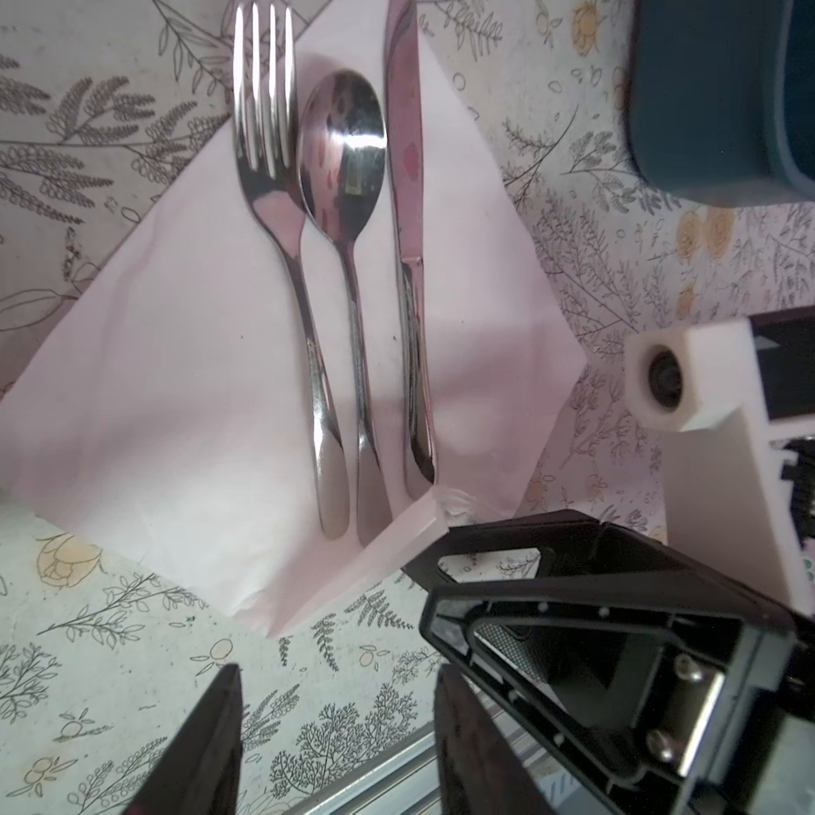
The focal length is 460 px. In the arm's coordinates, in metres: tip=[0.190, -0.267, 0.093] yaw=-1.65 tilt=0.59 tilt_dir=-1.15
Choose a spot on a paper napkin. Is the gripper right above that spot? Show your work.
Paper napkin: at (160, 396)
Spot straight below the gripper: (217, 539)
Gap right in the picture ≈ -0.016 m
Gap up in the picture ≈ 0.050 m
Picture right, in the arm's axes = (cos(yaw), sin(yaw)) = (cos(-1.65), sin(-1.65)) = (-0.079, -0.997)
Picture up, in the arm's axes = (-sin(yaw), cos(yaw)) = (0.997, -0.079)
Move = gap right × picture right + gap up × picture up = -0.016 × (-0.079, -0.997) + 0.050 × (0.997, -0.079) = (0.051, 0.012) m
Goal = tip + move = (0.190, -0.267) + (0.051, 0.012) = (0.241, -0.255) m
Distance to move = √(0.051² + 0.012²) = 0.052 m
Lined up (within 0.02 m)? 0.052 ≥ 0.02, so no
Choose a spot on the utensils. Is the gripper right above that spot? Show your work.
Utensils: at (354, 318)
Spot straight below the gripper: (217, 539)
Gap right in the picture ≈ 0.054 m
Gap up in the picture ≈ 0.073 m
Picture right, in the arm's axes = (cos(yaw), sin(yaw)) = (cos(-1.65), sin(-1.65)) = (-0.079, -0.997)
Picture up, in the arm's axes = (-sin(yaw), cos(yaw)) = (0.997, -0.079)
Move = gap right × picture right + gap up × picture up = 0.054 × (-0.079, -0.997) + 0.073 × (0.997, -0.079) = (0.069, -0.060) m
Goal = tip + move = (0.190, -0.267) + (0.069, -0.060) = (0.259, -0.327) m
Distance to move = √(0.069² + (-0.060)²) = 0.091 m
Lined up (within 0.02 m)? 0.091 ≥ 0.02, so no
